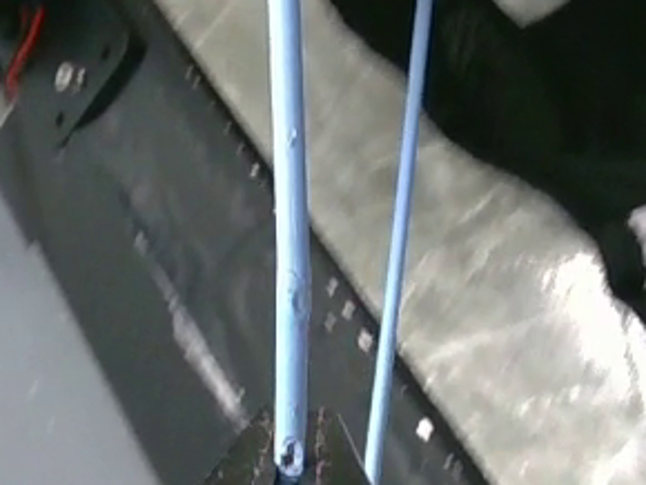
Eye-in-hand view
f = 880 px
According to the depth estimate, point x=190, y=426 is 35 centimeters from the camera.
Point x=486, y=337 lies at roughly 28 centimeters from the camera.
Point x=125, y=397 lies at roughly 37 centimeters from the camera.
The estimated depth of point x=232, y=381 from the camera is 34 centimeters.
